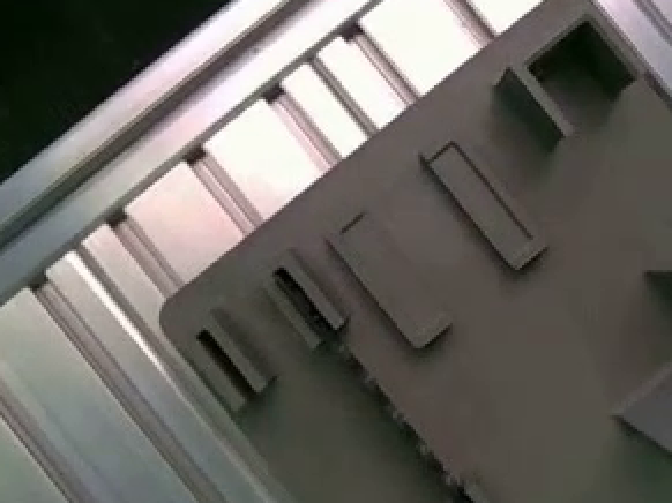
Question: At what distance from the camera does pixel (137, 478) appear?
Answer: About 0.369 m.

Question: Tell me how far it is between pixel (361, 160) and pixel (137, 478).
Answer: About 0.152 m.

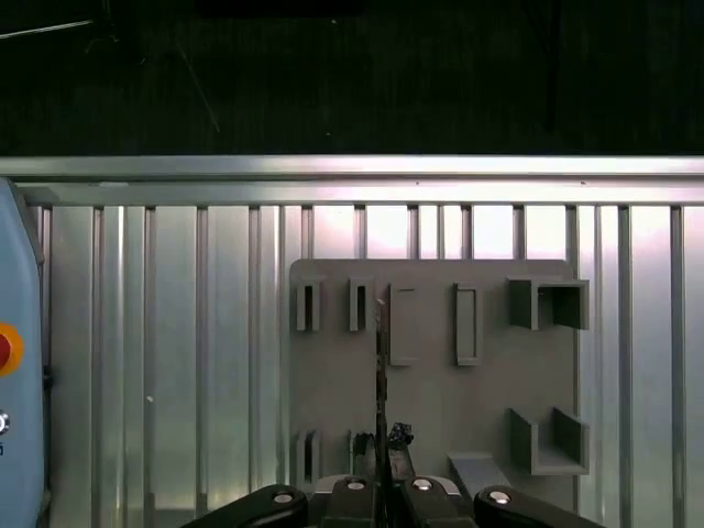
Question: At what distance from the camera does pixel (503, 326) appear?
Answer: About 0.317 m.

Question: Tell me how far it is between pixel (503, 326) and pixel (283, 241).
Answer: About 0.173 m.

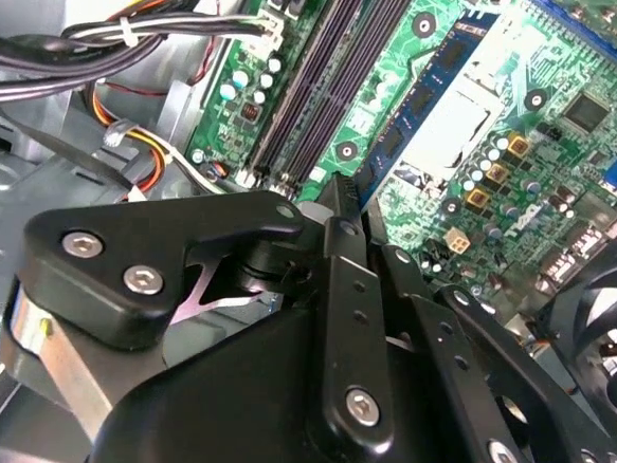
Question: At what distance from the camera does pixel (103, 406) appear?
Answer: About 0.064 m.

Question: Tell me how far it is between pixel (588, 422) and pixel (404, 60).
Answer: About 0.180 m.

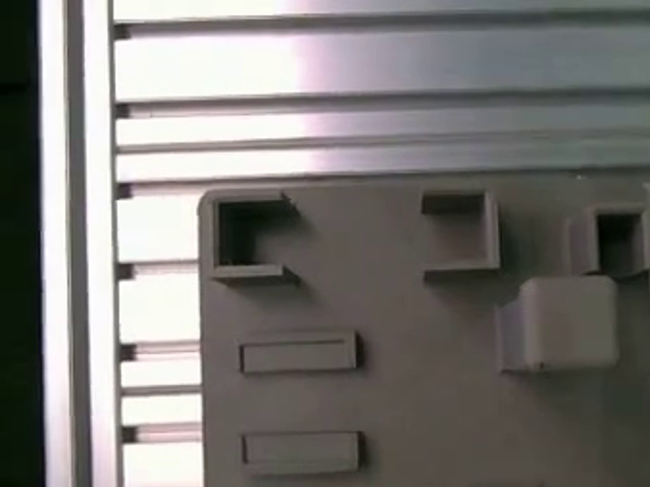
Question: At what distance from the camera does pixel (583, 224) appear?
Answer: About 0.328 m.

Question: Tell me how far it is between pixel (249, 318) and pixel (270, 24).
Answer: About 0.148 m.

